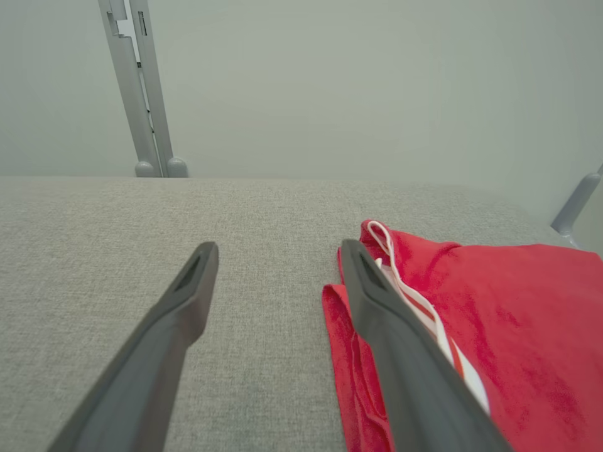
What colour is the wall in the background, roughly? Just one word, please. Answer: Grey
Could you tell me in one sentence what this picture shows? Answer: Two dark gripper fingers reach over a flat grey surface with a crumpled red cloth with white trim lying on the right, in front of a pale wall.
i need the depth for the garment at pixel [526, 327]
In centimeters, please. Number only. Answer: 17.1
